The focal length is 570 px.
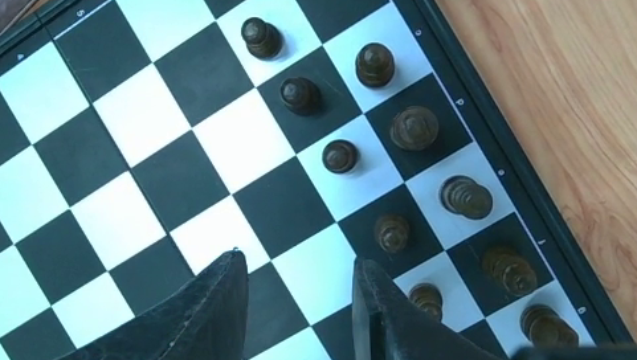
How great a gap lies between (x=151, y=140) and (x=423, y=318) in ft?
0.653

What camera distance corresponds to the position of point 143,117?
0.267 meters

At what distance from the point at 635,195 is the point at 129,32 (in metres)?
0.247

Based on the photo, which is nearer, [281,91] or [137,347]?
[137,347]

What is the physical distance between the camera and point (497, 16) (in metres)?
0.266

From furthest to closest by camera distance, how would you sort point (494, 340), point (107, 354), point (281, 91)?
point (494, 340) > point (281, 91) > point (107, 354)

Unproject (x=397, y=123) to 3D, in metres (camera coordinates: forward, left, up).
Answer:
(0.207, -0.029, 0.020)

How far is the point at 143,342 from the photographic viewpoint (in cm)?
8.6

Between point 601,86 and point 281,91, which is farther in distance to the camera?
point 601,86

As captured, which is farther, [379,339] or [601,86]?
[601,86]

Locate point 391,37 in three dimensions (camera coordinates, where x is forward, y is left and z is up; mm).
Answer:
(252, -32, 62)

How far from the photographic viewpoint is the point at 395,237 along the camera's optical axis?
0.232 m

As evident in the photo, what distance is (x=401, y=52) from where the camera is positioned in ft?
0.826

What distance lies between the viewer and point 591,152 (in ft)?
0.866

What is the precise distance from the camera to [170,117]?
0.870ft

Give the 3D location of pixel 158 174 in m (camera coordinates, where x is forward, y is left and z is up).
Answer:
(0.267, 0.075, 0.003)

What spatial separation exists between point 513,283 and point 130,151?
179mm

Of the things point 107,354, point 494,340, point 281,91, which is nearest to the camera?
point 107,354

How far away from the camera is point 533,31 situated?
10.40 inches

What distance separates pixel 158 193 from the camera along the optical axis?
0.268 metres

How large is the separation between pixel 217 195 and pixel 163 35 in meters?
0.078

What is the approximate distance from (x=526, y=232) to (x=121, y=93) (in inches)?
7.72

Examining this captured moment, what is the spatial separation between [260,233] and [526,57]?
0.486 ft
